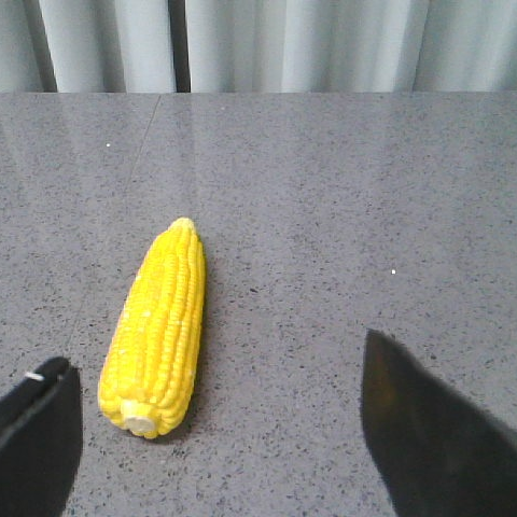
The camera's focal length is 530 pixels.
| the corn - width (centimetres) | 5 |
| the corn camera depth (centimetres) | 28 |
